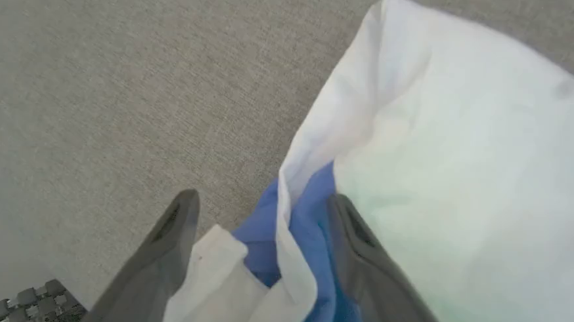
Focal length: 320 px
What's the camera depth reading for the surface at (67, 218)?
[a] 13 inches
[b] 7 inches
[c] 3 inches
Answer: b
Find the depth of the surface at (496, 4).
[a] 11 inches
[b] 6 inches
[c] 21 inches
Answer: b
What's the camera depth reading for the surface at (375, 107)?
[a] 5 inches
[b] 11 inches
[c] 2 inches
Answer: a
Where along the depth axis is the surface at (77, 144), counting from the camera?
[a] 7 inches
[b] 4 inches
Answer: a
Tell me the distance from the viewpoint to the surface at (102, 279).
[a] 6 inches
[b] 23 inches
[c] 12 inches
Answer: a
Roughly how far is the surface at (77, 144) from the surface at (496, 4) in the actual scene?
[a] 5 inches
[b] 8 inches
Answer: b
